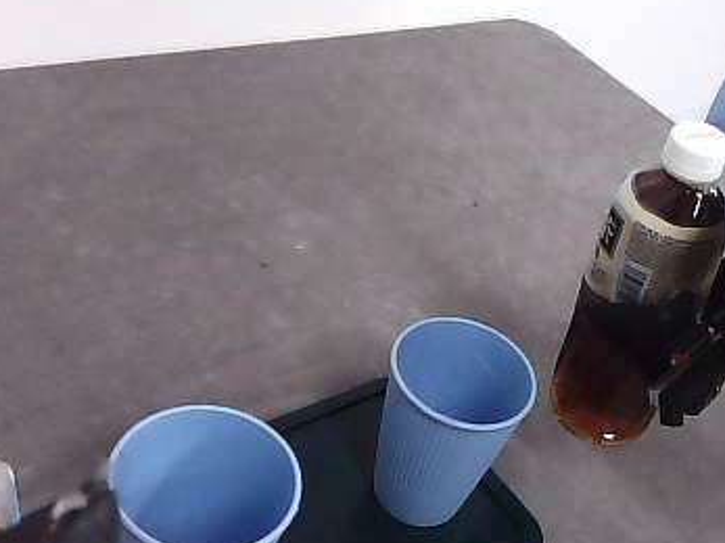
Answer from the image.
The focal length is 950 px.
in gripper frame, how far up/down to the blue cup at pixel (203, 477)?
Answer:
184 millimetres down.
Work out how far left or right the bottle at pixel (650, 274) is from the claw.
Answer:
97 millimetres right.
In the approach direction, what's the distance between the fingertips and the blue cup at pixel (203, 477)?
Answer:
About 295 millimetres.
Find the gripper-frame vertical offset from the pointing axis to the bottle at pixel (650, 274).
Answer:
113 millimetres down.
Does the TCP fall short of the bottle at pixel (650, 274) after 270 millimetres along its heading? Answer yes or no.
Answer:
Yes.
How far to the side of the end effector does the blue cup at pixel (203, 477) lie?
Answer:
132 millimetres left.
